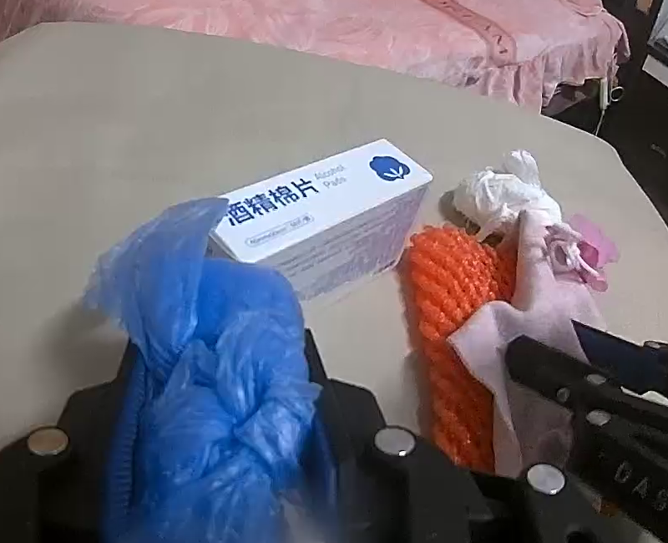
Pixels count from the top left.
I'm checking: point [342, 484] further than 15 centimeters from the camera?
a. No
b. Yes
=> a.
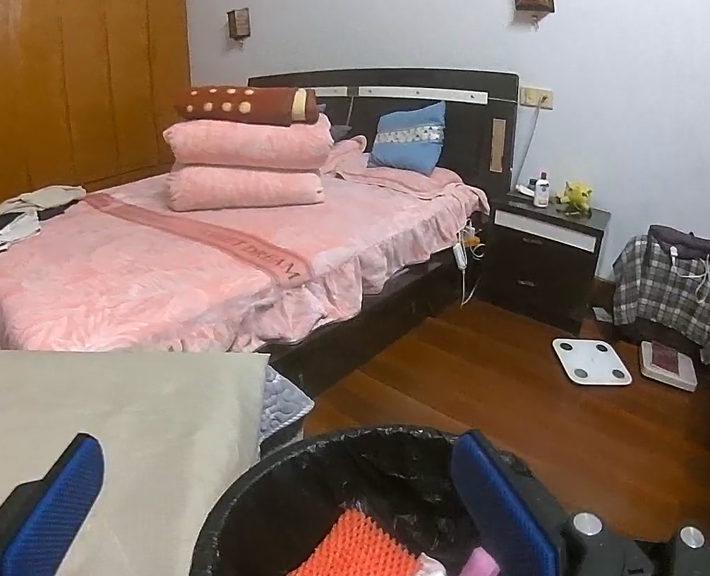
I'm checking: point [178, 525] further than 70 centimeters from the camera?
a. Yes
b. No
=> b.
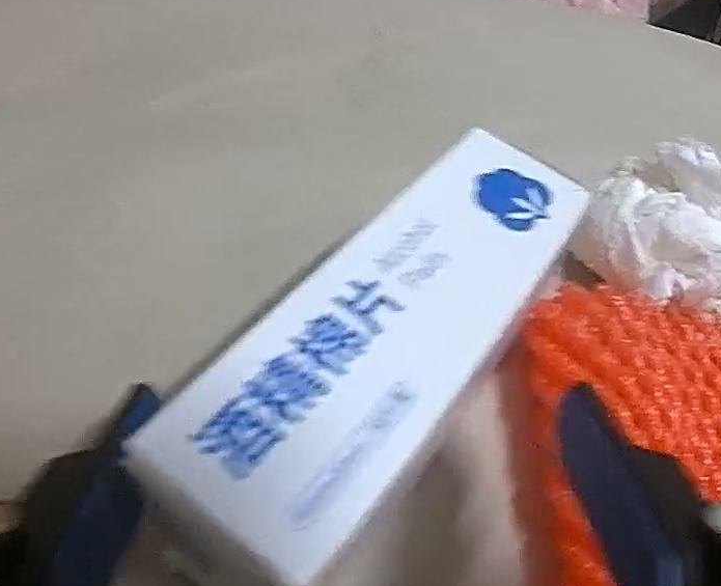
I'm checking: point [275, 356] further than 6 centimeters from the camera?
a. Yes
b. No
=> a.
